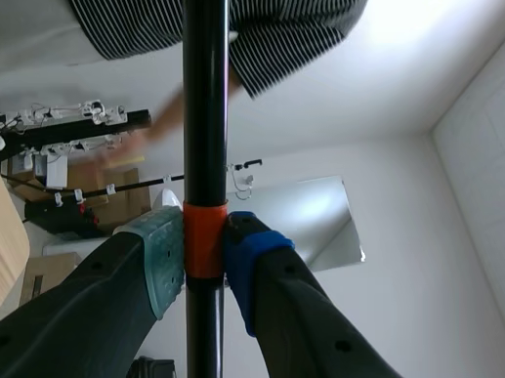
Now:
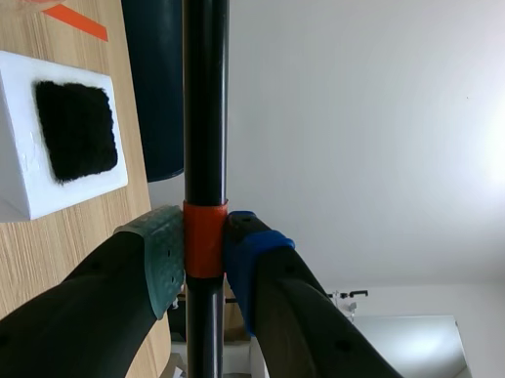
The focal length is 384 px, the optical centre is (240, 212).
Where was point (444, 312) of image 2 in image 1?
[332, 173]
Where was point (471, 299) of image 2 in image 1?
[354, 159]
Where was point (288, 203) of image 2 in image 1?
[170, 72]
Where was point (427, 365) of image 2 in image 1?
[318, 223]
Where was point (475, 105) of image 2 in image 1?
out of view
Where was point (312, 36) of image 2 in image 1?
out of view
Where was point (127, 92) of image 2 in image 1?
out of view
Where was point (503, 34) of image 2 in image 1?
out of view
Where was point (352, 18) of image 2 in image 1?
out of view
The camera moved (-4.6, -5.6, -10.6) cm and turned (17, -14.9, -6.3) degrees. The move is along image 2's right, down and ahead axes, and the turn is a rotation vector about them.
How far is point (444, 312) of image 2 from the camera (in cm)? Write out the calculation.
Same point in image 1: (332, 173)
Lens distortion: small
Without the rotation = (332, 173) rotated by (-17, 14.9, 6.3) degrees = (449, 308)
Shift in x = 449 - 444 = 5 px, too small to triangulate
Estimated depth ≈ 237.3 cm
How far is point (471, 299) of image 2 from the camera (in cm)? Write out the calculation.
Same point in image 1: (354, 159)
Lens distortion: small
Without the rotation = (354, 159) rotated by (-17, 14.9, 6.3) degrees = (476, 296)
Shift in x = 476 - 471 = 5 px, too small to triangulate
Estimated depth ≈ 237.7 cm
